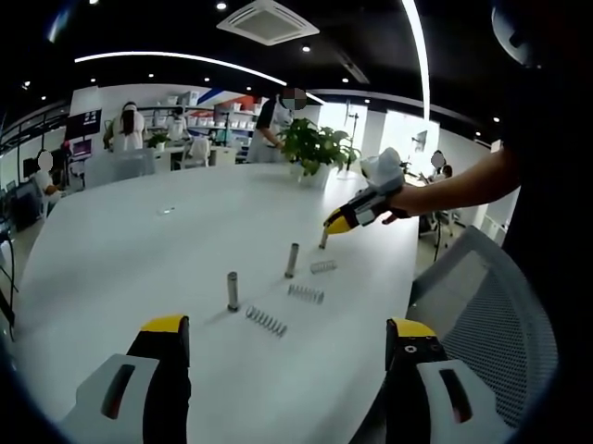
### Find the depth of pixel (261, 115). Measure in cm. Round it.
140

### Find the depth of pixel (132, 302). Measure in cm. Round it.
19

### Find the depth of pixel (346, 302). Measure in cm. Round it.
27

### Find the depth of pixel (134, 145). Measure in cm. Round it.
154

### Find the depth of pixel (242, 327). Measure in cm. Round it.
21

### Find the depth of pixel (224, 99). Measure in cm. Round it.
421

